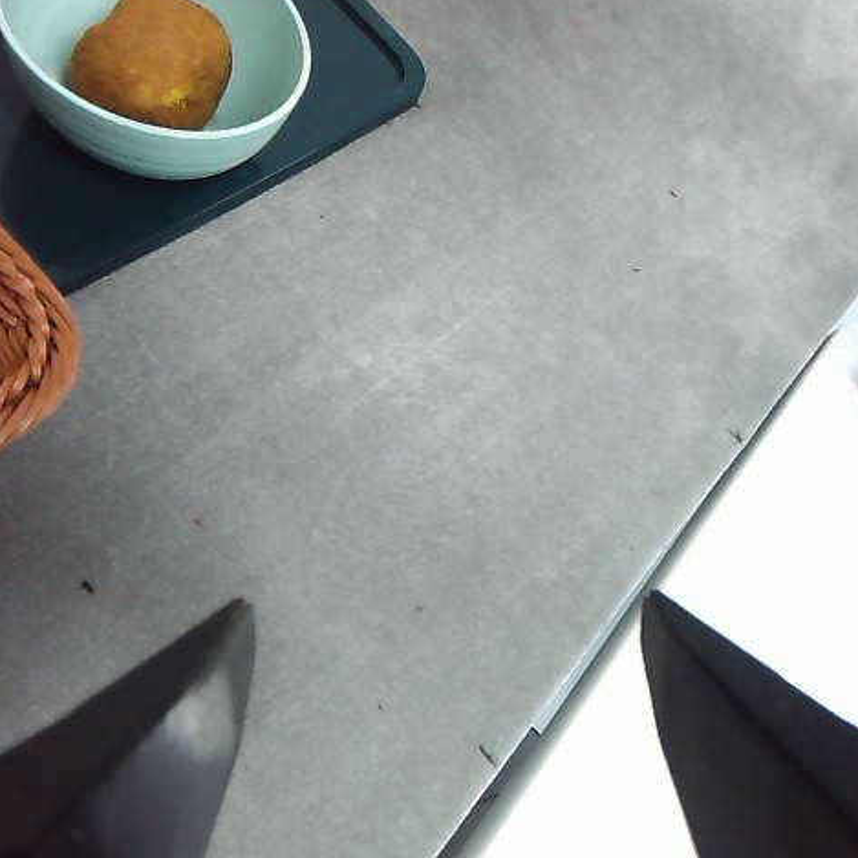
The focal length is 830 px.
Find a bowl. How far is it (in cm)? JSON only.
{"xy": [282, 81], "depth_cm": 36.2}
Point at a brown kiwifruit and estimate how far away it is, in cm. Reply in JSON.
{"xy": [152, 55], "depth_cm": 33.2}
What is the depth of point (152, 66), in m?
0.332
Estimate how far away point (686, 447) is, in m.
0.422
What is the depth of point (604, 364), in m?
0.425
